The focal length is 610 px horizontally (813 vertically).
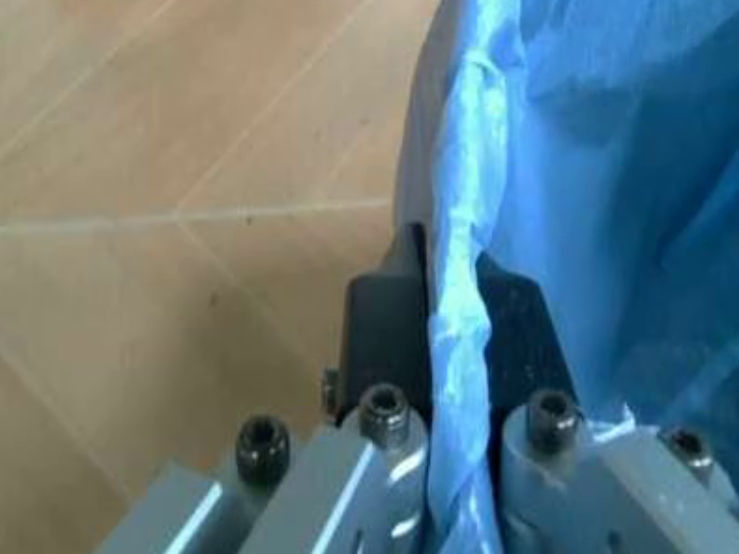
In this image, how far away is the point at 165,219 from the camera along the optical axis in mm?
518

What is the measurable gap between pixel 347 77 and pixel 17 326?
331 millimetres

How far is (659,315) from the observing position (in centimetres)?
24.4

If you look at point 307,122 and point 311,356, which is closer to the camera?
point 311,356

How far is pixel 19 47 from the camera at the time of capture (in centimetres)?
56.8

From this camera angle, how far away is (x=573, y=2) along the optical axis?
0.172m

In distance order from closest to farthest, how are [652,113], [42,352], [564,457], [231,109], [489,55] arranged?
[564,457]
[489,55]
[652,113]
[42,352]
[231,109]

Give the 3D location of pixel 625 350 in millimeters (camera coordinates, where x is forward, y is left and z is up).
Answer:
(252, -108, -23)

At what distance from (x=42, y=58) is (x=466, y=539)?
60.1cm

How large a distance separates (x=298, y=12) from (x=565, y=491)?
59.6cm

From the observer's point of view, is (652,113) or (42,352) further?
(42,352)

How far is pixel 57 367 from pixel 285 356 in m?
0.170

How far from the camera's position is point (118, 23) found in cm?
59.3

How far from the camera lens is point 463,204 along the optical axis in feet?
0.348

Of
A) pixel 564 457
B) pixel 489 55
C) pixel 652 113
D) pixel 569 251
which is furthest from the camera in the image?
pixel 569 251

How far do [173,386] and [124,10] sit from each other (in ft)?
1.009

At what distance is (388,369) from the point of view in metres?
0.105

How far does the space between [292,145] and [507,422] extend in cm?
48.8

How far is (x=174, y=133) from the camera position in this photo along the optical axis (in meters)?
0.553

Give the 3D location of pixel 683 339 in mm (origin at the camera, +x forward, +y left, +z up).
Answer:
(245, -129, -19)

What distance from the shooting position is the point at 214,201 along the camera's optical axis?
530 millimetres

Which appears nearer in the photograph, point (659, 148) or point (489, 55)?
point (489, 55)

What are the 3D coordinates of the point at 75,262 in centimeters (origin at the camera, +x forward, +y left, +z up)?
(49.4, 23.6, 0.8)
